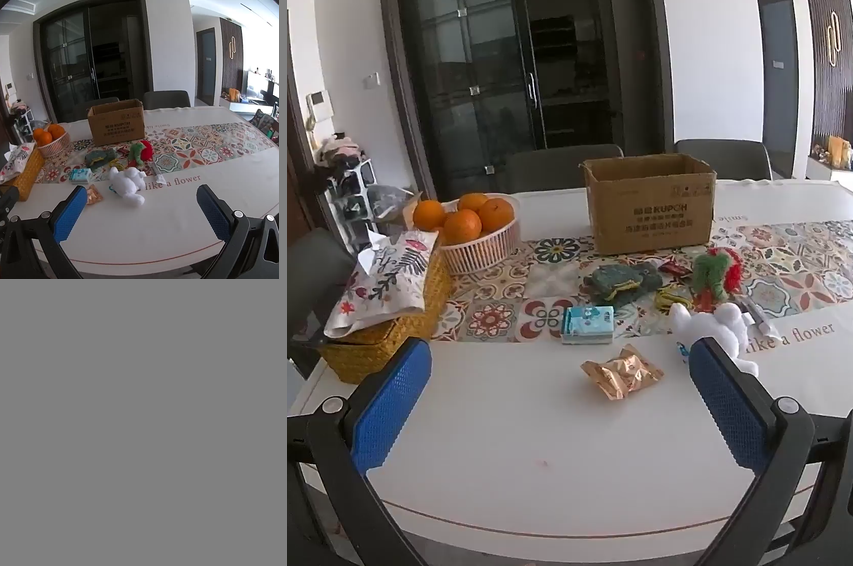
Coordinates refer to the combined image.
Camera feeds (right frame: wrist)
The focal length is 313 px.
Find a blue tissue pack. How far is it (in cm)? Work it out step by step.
Position in the image: (588, 325)
Endpoints: (561, 325), (615, 325)
Span in pixels = 615 - 561 = 54 px
Actual span ~ 7.3 cm
Depth = focal length * actual span / span in pixels = 313 * 7.3 / 54 = 42.3 cm
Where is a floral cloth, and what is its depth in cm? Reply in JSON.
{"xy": [385, 312], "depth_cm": 33.1}
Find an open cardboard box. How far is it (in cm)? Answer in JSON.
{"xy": [650, 205], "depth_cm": 53.7}
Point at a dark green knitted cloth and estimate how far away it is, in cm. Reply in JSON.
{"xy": [621, 281], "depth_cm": 47.8}
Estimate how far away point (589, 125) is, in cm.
187.0
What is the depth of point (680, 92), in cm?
145.1
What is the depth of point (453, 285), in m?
0.58
